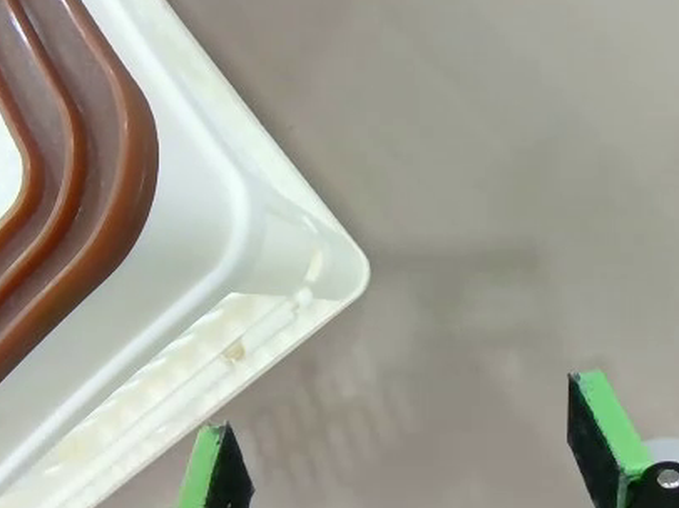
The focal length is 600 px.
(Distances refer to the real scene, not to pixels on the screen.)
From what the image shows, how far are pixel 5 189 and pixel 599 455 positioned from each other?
31.9 centimetres

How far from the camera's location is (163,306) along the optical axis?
0.105m

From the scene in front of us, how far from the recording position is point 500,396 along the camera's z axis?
0.243 m

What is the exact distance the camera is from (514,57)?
10.14 inches

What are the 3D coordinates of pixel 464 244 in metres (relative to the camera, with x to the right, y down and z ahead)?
(0.053, -0.004, 0.253)

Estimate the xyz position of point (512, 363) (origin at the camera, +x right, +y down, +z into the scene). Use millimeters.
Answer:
(72, 46, 244)

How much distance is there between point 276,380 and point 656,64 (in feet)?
0.746

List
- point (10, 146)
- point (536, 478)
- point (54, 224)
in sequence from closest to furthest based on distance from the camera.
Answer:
point (54, 224) → point (536, 478) → point (10, 146)

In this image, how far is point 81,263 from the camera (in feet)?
0.253

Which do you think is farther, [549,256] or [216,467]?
[549,256]

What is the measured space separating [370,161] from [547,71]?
0.299 ft

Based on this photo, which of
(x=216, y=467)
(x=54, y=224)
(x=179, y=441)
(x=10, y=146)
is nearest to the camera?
(x=54, y=224)

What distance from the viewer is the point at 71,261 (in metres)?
0.077

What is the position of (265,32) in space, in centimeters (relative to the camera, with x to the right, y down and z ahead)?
(-3.8, -10.8, 28.2)

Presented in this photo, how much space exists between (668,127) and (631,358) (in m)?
0.106

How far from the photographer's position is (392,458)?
0.249m

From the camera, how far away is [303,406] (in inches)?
10.21

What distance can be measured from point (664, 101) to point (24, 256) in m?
0.263

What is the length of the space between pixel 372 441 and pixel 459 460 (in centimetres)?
3.8

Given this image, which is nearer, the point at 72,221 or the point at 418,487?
the point at 72,221

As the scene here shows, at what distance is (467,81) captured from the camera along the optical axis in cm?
26.0

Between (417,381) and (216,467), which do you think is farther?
(417,381)

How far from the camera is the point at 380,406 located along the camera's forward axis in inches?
9.95
